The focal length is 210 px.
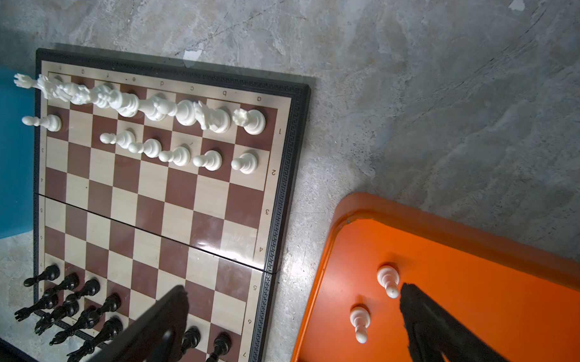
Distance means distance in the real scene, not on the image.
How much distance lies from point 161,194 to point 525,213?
0.285m

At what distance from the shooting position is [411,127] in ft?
0.516

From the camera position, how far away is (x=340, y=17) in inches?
6.32

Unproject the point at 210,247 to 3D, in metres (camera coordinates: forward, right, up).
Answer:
(0.194, -0.071, -0.055)

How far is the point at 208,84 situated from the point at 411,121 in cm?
16.3

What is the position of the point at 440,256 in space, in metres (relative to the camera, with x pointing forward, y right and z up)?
(0.159, 0.111, -0.052)

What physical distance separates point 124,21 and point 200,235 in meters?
0.210

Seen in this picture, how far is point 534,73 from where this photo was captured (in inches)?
5.34

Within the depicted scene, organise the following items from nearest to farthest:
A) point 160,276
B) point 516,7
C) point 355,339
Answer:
point 516,7, point 355,339, point 160,276

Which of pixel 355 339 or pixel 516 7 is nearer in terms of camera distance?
pixel 516 7

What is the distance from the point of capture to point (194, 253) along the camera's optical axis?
7.84 inches

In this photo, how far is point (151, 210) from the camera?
0.206 meters

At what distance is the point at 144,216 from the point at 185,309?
0.149 m

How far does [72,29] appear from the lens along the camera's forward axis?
226mm

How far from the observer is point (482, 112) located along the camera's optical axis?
0.145 metres

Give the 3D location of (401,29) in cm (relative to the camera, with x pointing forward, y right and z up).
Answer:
(15.2, 8.0, 10.3)

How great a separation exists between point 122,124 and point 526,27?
32.2 centimetres

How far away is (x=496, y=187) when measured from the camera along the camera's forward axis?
14.8 cm

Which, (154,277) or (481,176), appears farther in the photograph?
(154,277)

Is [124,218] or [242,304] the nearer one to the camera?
[242,304]

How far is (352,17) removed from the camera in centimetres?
15.8

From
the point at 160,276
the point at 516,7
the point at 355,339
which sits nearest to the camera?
the point at 516,7

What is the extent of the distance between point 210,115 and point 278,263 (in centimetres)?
12.3
